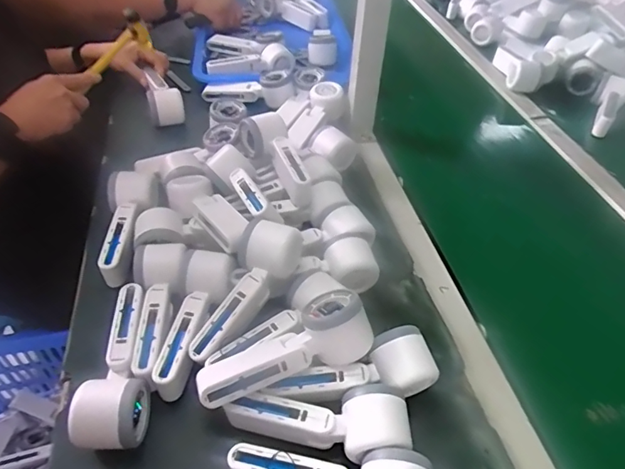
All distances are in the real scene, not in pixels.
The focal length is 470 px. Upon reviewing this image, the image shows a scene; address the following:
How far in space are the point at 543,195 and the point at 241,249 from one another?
587 mm

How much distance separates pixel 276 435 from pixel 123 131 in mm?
568

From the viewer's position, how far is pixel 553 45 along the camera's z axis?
3.214ft

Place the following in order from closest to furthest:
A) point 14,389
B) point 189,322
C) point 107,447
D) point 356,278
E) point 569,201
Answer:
point 107,447, point 189,322, point 356,278, point 569,201, point 14,389

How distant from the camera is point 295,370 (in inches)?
16.99

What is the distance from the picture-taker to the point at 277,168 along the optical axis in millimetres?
642

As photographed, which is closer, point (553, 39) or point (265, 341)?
point (265, 341)

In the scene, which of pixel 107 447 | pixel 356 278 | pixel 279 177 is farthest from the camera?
pixel 279 177

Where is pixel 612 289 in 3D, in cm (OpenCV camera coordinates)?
(49.7, 9.1, 78.4)

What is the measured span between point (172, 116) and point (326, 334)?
49.6cm

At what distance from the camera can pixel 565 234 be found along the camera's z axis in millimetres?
825

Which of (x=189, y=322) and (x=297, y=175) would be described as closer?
(x=189, y=322)

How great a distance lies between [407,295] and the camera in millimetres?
557

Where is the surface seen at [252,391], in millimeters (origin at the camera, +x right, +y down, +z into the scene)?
(-53, 140, 420)

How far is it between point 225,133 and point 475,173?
0.451m

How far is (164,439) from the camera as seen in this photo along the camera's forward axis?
43.5 cm

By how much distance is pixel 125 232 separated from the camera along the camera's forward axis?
1.840 ft

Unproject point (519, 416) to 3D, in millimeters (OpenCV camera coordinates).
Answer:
(200, 176, 457)

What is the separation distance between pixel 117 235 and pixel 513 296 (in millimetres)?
673

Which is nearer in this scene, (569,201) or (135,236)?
(135,236)

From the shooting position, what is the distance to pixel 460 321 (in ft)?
1.777

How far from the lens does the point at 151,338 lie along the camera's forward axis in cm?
46.1

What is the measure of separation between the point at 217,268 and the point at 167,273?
0.187ft
